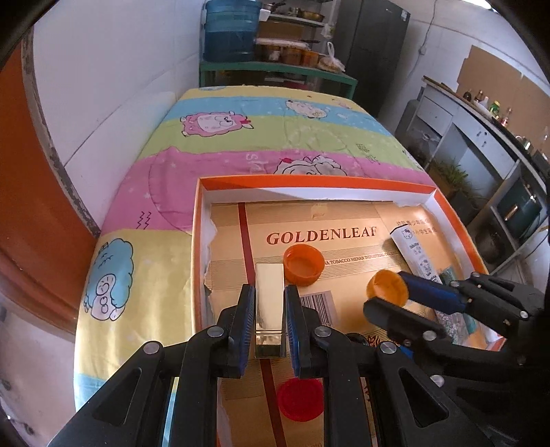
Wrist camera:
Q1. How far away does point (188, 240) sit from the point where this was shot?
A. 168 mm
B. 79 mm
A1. A. 168 mm

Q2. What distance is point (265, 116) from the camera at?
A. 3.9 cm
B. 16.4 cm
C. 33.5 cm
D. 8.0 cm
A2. C. 33.5 cm

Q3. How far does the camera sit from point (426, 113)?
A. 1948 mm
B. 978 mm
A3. B. 978 mm

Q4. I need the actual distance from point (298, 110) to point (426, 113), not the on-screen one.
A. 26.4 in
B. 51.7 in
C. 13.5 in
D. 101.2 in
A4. B. 51.7 in

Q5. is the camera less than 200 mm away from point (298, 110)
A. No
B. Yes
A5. A. No

